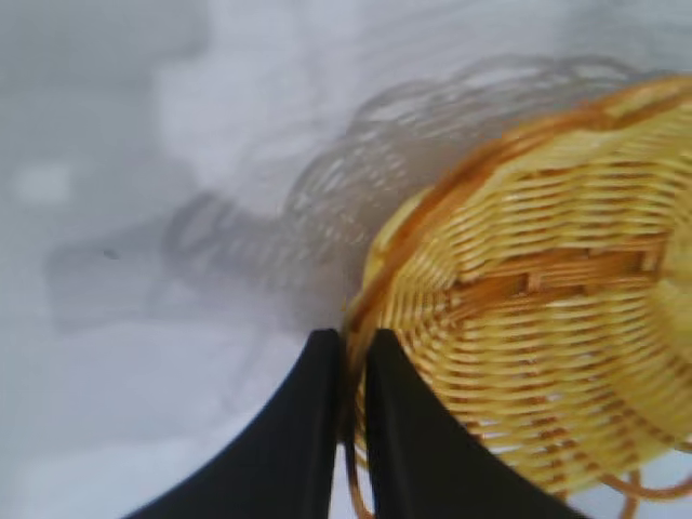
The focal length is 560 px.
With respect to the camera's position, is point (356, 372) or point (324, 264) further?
point (324, 264)

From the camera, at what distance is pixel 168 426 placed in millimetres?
161

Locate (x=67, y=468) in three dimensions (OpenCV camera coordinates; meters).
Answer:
(-0.078, 0.061, 0.154)

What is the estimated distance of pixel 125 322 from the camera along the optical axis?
0.148 m

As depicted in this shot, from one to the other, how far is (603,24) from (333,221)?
101 mm

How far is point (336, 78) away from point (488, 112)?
0.048 metres

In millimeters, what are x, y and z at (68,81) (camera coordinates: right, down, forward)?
(-64, -37, 127)

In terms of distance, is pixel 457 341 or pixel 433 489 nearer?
pixel 433 489

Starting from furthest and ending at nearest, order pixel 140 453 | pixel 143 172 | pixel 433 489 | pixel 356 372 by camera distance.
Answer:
pixel 140 453 > pixel 143 172 > pixel 356 372 > pixel 433 489

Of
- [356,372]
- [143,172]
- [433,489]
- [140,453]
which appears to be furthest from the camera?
[140,453]

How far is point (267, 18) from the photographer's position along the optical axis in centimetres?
13.8

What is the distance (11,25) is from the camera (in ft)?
0.395

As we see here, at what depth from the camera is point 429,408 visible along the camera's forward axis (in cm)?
8.9

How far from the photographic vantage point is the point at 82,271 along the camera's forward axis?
141mm

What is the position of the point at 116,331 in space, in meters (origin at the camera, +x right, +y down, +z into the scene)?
(-0.062, 0.023, 0.148)

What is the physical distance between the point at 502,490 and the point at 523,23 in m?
0.136

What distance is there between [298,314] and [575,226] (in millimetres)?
85

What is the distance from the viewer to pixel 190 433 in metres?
0.165

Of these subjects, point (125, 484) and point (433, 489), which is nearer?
point (433, 489)

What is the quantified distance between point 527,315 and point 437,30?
3.40 inches

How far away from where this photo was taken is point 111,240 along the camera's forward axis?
14.1 centimetres

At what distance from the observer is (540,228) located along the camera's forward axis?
0.161 meters

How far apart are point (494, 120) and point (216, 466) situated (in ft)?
0.429
